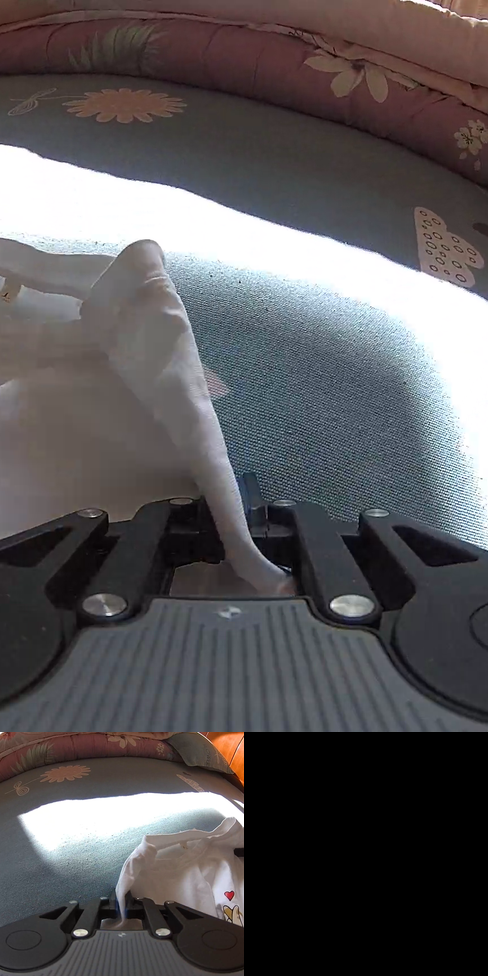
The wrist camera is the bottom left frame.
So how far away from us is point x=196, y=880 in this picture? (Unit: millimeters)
approx. 158 millimeters
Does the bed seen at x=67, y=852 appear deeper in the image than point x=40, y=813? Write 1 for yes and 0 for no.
0
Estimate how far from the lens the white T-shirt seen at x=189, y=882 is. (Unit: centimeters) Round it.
approx. 16 centimeters
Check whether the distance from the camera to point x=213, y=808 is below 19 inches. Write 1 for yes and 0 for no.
1
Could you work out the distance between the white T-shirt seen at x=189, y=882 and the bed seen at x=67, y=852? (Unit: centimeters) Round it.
approx. 16 centimeters
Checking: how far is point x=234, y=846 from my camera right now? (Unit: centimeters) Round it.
approx. 18 centimeters
